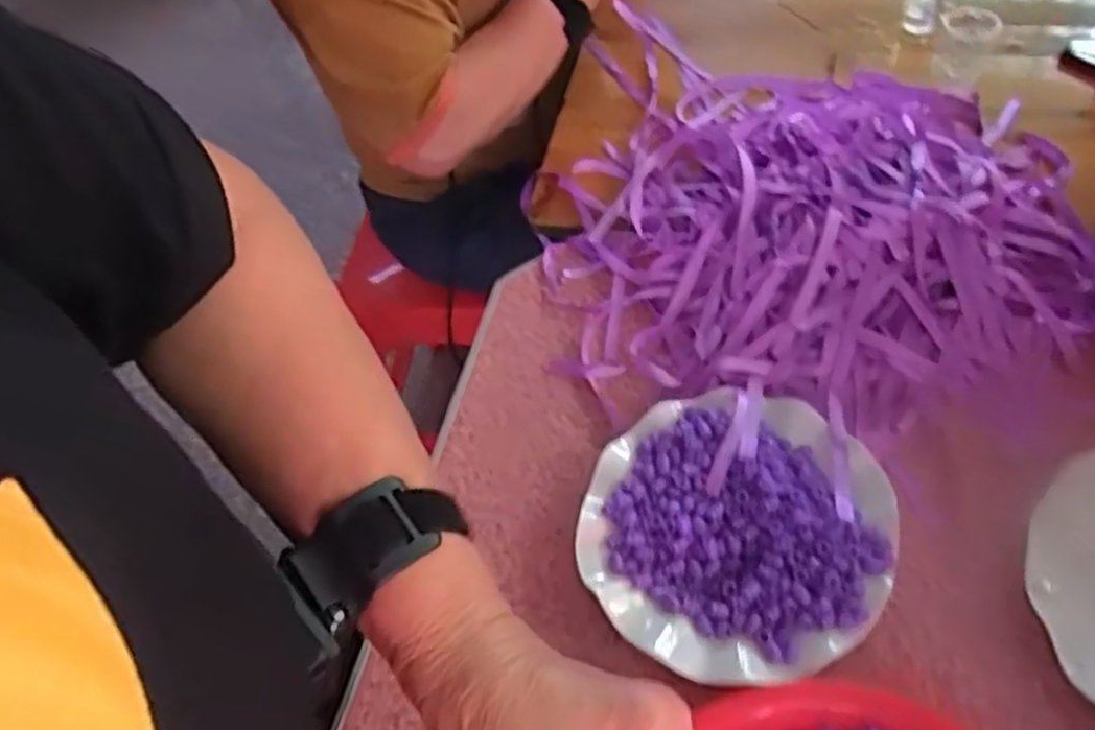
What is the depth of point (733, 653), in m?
0.46
